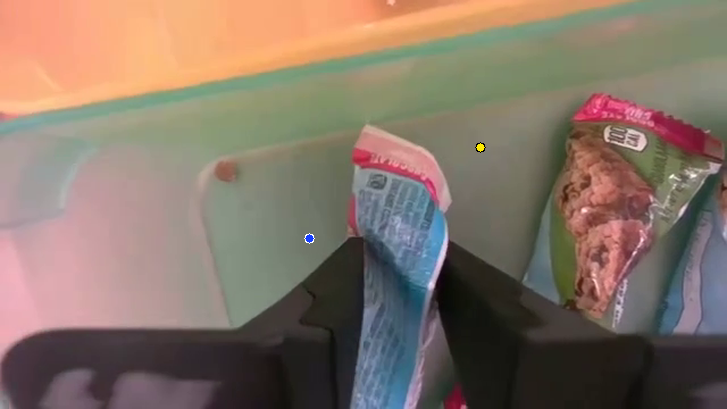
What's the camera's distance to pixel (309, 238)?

about 13 cm

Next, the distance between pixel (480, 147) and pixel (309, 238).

about 7 cm

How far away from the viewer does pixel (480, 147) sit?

about 12 cm

